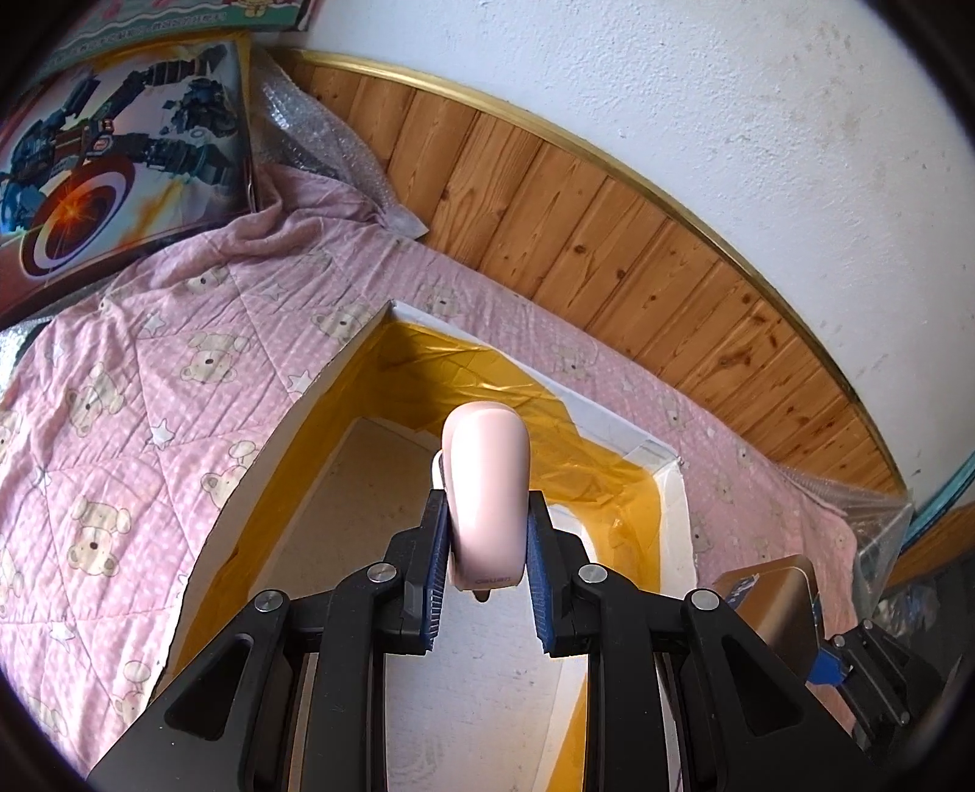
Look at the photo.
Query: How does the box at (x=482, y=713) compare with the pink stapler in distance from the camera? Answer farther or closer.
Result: farther
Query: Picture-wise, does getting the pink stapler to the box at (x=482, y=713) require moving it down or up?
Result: down
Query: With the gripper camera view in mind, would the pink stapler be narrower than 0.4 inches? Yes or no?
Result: No
